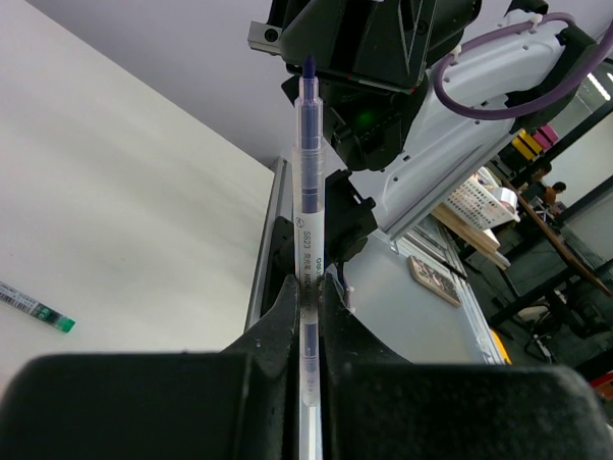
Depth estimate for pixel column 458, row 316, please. Roughly 825 mm.
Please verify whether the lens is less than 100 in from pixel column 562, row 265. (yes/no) No.
